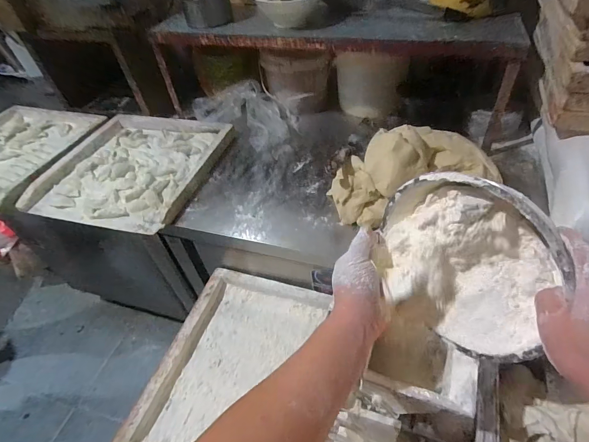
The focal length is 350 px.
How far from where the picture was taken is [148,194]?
3.221 feet

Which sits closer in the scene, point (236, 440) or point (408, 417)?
point (236, 440)

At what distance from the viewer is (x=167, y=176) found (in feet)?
3.370

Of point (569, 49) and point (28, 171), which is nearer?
point (569, 49)

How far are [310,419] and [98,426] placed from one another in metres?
1.609

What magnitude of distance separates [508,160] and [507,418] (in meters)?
0.711

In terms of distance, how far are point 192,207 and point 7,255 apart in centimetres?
143.8

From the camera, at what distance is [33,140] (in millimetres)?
1338

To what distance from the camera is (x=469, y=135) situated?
1.005 metres

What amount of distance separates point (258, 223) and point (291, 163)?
248mm

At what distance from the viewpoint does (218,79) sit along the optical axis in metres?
1.235

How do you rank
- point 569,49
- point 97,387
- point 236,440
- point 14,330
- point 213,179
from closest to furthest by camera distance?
point 236,440 < point 569,49 < point 213,179 < point 97,387 < point 14,330

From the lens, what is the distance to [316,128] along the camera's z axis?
1125mm

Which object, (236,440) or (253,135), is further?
(253,135)

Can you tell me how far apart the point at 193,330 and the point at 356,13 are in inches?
37.08

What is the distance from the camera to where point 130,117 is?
125.7 centimetres

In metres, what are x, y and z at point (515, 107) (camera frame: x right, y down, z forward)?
(0.661, -0.341, 0.996)

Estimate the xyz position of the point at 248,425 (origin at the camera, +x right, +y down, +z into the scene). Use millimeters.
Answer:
(-35, 158, 276)

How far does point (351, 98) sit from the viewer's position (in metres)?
1.168

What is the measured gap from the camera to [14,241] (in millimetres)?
1729

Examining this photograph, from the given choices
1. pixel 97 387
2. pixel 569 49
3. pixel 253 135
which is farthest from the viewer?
pixel 97 387

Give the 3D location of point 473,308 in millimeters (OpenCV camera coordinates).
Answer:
(200, 97, 380)

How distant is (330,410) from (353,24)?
3.154 feet
